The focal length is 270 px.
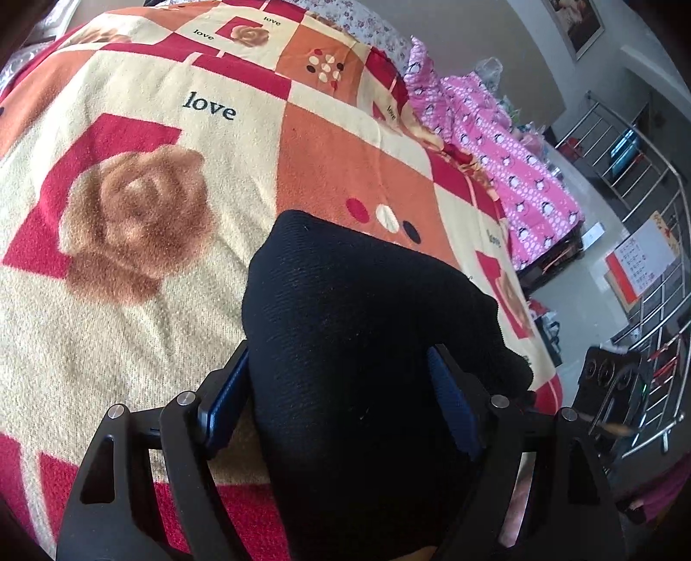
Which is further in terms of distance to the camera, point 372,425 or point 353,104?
point 353,104

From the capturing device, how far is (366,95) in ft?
2.191

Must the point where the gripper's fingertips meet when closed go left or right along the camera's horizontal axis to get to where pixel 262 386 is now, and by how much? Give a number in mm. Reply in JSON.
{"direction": "left", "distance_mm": 30}

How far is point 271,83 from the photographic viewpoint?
0.776ft

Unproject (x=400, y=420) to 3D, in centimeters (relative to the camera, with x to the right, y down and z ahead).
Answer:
(2.4, 5.7, 9.8)

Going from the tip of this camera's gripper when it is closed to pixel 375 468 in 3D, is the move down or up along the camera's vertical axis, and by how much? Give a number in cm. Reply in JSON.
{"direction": "down", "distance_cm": 3.8}

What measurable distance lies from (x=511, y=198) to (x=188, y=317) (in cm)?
111.3

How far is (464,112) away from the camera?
102.2 cm

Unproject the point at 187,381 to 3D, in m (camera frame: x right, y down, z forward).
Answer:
(-0.065, 0.042, 0.092)

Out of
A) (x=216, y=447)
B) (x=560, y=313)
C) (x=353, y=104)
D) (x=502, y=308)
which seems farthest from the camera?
(x=560, y=313)

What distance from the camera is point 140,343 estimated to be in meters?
0.087

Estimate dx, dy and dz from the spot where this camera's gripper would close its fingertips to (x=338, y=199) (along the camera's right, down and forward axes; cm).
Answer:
(-0.3, -11.3, 11.5)

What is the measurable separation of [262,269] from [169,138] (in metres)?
0.156

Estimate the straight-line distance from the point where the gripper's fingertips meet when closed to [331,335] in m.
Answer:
0.039

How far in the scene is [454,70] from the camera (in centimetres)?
107.1

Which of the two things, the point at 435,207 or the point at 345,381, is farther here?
the point at 435,207

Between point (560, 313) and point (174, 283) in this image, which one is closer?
point (174, 283)

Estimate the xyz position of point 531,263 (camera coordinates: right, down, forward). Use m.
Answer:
(0.720, -0.070, 0.821)

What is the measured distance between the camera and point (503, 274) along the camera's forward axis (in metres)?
0.426

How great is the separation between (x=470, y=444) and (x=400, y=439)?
0.038 meters

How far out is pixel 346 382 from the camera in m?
0.091

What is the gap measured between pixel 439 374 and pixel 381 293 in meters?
0.043

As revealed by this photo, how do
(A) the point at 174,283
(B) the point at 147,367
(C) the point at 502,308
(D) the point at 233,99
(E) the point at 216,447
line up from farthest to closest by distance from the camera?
1. (C) the point at 502,308
2. (D) the point at 233,99
3. (A) the point at 174,283
4. (B) the point at 147,367
5. (E) the point at 216,447

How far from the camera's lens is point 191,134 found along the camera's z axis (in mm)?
168

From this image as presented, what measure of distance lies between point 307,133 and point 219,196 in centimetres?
14.3

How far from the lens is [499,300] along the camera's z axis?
35.7 cm

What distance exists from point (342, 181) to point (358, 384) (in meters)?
0.219
